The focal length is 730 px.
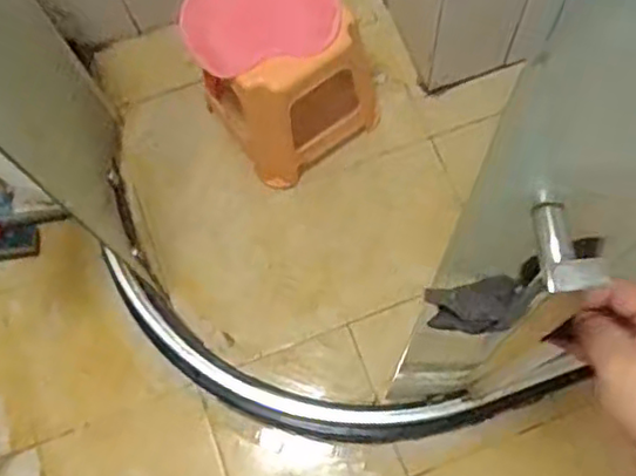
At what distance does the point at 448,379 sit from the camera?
47.82 inches

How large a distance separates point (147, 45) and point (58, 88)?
404 mm

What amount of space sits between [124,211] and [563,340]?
1.148 meters

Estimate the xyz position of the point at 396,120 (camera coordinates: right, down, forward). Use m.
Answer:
(0.156, -0.236, 1.444)

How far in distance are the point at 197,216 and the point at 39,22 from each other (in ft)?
1.693

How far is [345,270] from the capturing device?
4.741 feet

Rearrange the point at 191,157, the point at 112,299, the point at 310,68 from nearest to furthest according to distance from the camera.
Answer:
the point at 310,68
the point at 112,299
the point at 191,157

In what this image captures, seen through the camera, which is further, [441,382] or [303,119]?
[303,119]

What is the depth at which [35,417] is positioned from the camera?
1384mm

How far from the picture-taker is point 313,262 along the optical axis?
1.458 meters

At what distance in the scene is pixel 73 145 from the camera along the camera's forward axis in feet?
4.061

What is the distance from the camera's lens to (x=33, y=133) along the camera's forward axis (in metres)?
1.128

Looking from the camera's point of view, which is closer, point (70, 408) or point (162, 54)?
point (70, 408)

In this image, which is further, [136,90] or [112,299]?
[136,90]

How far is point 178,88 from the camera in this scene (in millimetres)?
1589

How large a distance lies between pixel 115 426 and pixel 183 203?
0.450 m

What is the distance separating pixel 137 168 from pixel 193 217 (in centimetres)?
15.8

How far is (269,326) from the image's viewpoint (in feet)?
4.686

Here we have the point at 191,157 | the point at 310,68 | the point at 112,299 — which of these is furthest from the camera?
the point at 191,157

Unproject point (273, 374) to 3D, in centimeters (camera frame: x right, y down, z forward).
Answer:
(-8.3, 26.1, 139.6)

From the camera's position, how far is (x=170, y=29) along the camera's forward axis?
1520 millimetres

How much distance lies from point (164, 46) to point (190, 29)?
0.254 m

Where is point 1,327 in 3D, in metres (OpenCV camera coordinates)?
(-0.606, 0.172, 1.436)
